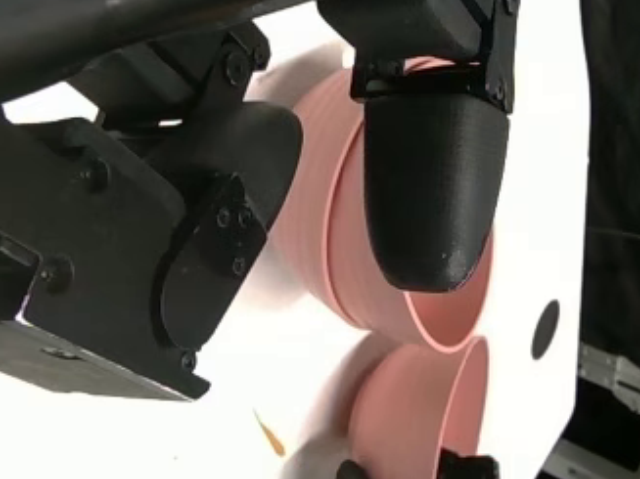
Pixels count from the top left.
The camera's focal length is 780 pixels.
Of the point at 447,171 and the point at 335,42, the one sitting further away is the point at 335,42.
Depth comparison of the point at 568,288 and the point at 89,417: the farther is the point at 568,288.
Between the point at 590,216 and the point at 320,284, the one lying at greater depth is the point at 590,216.
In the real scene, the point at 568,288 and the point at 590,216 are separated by 37 cm, point to point.
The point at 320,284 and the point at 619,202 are 84 cm apart.
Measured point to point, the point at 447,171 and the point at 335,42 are 23 cm apart.
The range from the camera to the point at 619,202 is 102 cm.
